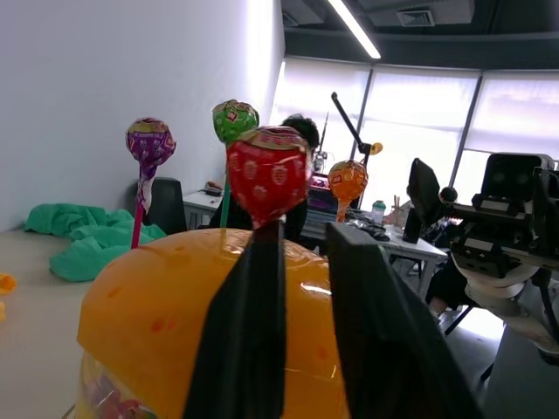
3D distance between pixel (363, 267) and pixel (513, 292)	30 cm.
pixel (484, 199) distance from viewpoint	26 cm.
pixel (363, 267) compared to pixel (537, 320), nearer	Pixel (363, 267).
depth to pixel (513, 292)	30 cm.
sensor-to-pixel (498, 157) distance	26 cm.
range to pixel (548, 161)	24 cm.
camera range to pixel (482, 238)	26 cm.
